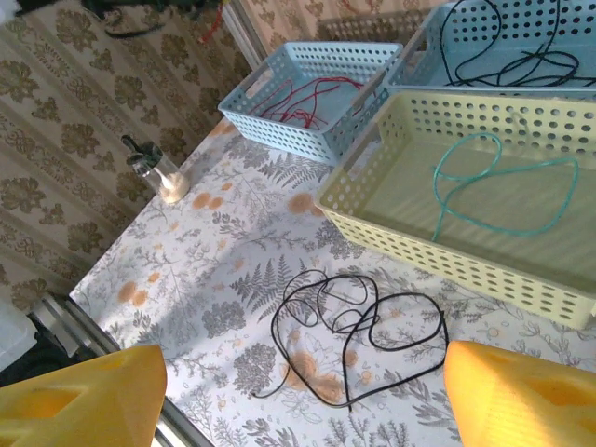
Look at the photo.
Are the camera and the spot at column 80, row 158 less than 62 inches apart? (yes/no) Yes
depth from camera for the spot at column 494, row 331
(in inches) 13.6 inches
Measured from the camera, is the spot at column 49, row 90 farther than the spot at column 189, row 407? (yes/no) Yes
Camera-to-spot at column 495, row 319 range in inches? 13.8 inches
Distance of the spot at column 15, row 207 from the lens in inches? 25.3 inches
Give me the range from the camera to the spot at column 228, row 176. (in inches) 27.0 inches
